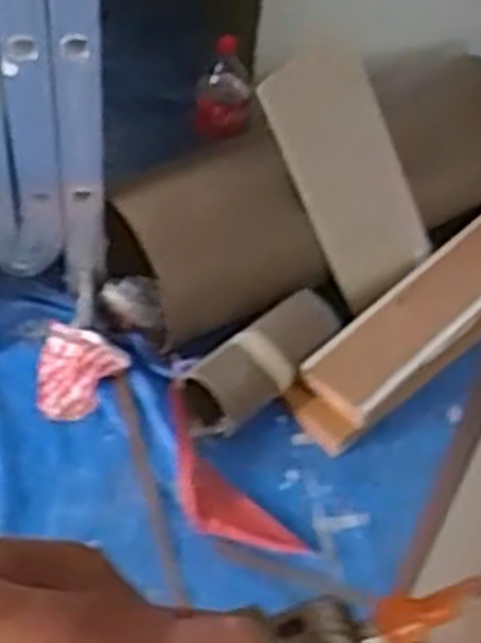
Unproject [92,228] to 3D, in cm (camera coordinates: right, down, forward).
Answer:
(-23.9, -15.2, 173.6)

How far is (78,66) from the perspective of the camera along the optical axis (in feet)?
4.861

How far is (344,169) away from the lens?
1.905 m

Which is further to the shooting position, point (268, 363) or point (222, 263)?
point (222, 263)

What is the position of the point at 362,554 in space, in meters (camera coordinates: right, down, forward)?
(0.179, 0.341, 1.602)

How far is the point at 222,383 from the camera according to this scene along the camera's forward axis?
169.3 cm

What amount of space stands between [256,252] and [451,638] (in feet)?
3.914

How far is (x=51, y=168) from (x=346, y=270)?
59.5 centimetres

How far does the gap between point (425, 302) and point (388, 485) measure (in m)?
0.332

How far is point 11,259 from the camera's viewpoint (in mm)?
1745

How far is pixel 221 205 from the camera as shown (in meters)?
1.858

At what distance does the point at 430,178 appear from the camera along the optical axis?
216.3cm

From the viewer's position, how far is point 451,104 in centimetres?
209.7

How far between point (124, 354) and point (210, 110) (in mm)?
554

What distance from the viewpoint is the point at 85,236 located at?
5.701 feet

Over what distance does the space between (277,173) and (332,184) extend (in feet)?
0.521

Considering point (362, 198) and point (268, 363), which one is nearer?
point (268, 363)

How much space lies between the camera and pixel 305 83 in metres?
1.883

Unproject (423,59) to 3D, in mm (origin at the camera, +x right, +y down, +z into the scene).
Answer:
(352, -506, 2058)

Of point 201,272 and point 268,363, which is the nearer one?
point 268,363

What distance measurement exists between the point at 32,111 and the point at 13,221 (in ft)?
0.726
